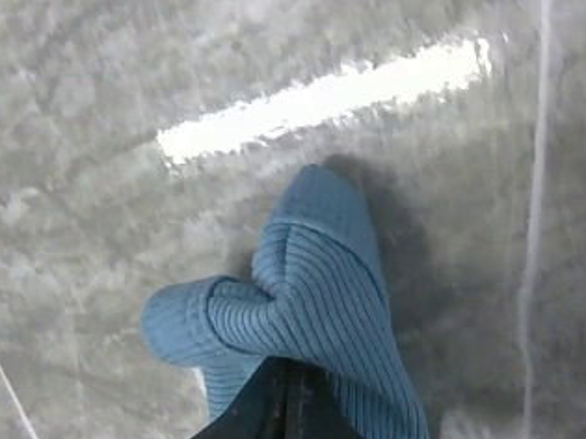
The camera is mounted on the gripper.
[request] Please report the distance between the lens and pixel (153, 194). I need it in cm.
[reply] 16.0 cm.
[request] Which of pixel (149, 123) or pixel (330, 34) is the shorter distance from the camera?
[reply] Pixel (330, 34).
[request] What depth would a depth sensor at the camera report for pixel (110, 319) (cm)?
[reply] 17.6 cm.
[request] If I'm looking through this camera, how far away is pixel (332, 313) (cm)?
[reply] 13.0 cm.
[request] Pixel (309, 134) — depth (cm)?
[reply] 14.1 cm.
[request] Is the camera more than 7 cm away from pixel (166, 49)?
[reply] Yes.
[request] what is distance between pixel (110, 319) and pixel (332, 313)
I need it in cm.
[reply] 6.9 cm.
